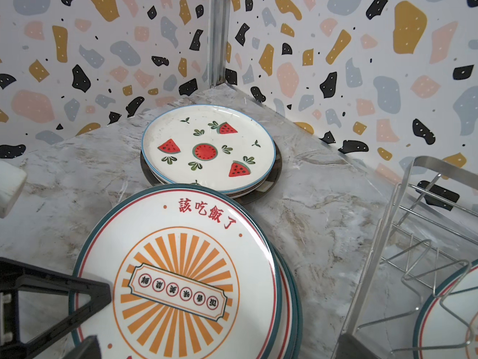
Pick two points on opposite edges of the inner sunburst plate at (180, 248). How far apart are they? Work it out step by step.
True size ≈ 15.3 cm
Edge pixels: (112, 301), (280, 304)
Size in the image = √((280 − 112)² + (304 − 301)²) = 168 px
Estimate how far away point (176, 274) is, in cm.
23.5
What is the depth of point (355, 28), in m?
0.381
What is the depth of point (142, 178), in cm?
37.6
